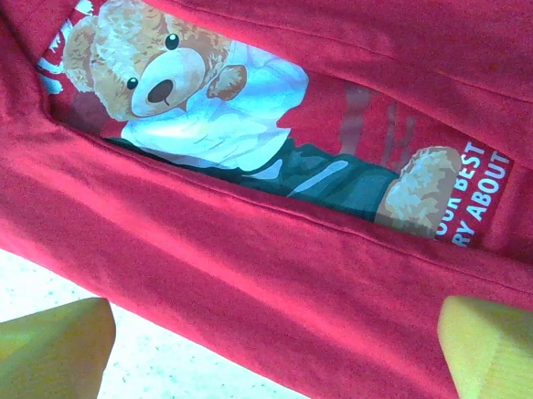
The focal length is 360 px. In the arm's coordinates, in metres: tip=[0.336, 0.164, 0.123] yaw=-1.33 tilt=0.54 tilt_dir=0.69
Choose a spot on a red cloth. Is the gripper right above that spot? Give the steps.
Red cloth: pixel (318, 298)
Spot straight below the gripper: (322, 253)
Offset right in the image: about -0.003 m
Offset up in the image: about -0.024 m
Image right, in the arm's axes = (cos(yaw), sin(yaw)) = (cos(-1.33), sin(-1.33)) = (0.238, -0.971)
Image up, in the arm's axes = (-sin(yaw), cos(yaw)) = (0.971, 0.238)
Move = offset right * image right + offset up * image up = -0.003 * (0.238, -0.971) + (-0.024) * (0.971, 0.238) = (-0.024, -0.003) m
Target = tip + move = (0.336, 0.164) + (-0.024, -0.003) = (0.312, 0.161) m
Length of the move = sqrt((-0.024)^2 + (-0.003)^2) = 0.024 m
Lined up (within 0.02 m)? 0.024 >= 0.02, so no
